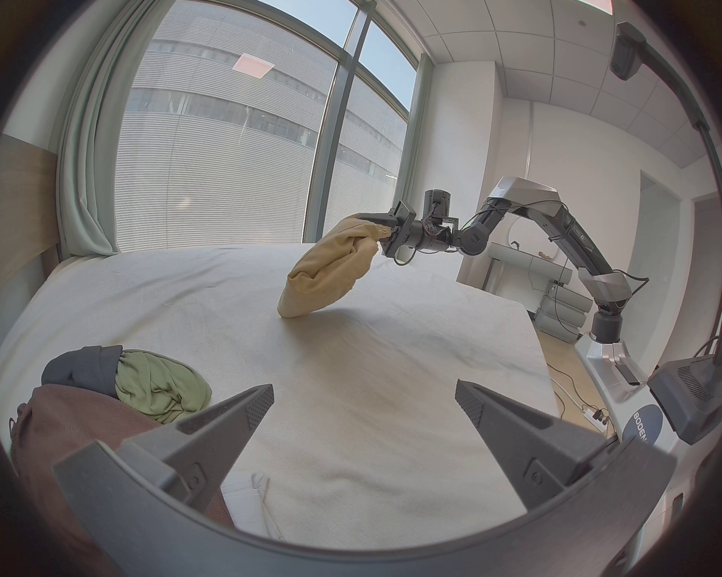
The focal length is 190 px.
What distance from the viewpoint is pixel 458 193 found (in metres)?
1.788

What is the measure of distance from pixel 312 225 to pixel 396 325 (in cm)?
125.6

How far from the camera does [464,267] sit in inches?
81.63

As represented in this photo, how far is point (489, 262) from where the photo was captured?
224.9 cm

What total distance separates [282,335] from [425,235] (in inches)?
13.77

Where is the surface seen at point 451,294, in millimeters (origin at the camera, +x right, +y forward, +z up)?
(413, 837, -25)

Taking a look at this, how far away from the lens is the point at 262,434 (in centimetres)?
17.6

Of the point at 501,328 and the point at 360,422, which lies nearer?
the point at 360,422

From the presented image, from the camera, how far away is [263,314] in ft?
1.325

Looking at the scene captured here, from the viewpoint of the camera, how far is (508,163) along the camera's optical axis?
1861 millimetres

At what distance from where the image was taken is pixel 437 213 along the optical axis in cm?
39.0

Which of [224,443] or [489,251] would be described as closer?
[224,443]

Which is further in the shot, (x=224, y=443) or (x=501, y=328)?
(x=501, y=328)

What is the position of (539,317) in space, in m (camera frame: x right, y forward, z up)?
(2.285, 1.939, -0.365)

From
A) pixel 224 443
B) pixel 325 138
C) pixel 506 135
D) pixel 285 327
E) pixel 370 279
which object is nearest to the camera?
pixel 224 443

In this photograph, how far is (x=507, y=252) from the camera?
1881 mm

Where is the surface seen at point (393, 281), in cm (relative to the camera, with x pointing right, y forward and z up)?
(14.5, 84.9, 3.2)

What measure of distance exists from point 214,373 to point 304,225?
144.0 cm

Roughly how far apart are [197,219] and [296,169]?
2.504 ft

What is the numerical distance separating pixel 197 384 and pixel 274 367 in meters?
0.115

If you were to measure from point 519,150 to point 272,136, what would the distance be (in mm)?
2861

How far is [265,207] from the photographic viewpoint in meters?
1.199

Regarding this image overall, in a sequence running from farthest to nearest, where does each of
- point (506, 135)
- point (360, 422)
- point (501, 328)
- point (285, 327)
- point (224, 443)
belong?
point (506, 135) → point (501, 328) → point (285, 327) → point (360, 422) → point (224, 443)
